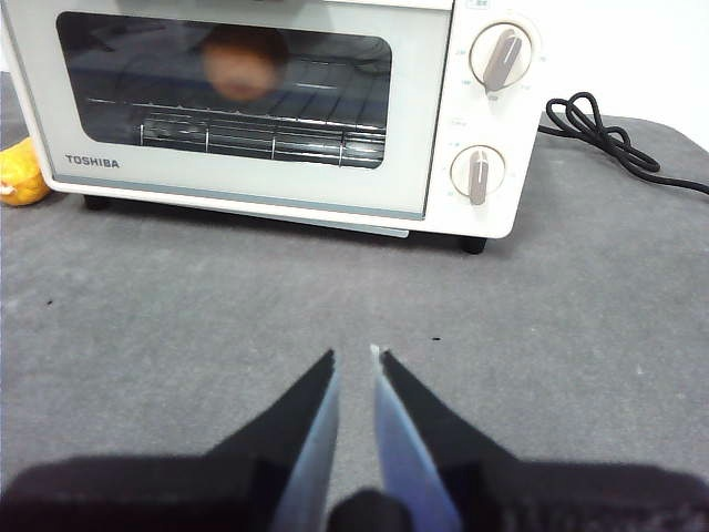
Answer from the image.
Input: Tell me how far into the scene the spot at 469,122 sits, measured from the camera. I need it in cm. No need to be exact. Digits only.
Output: 33
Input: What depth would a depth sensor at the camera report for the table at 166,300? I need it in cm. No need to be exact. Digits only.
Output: 33
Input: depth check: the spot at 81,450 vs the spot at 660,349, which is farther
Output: spot at 660,349
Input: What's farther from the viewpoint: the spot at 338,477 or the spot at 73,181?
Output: spot at 73,181
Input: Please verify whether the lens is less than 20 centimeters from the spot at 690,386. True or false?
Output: False.
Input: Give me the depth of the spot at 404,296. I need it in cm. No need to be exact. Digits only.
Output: 35
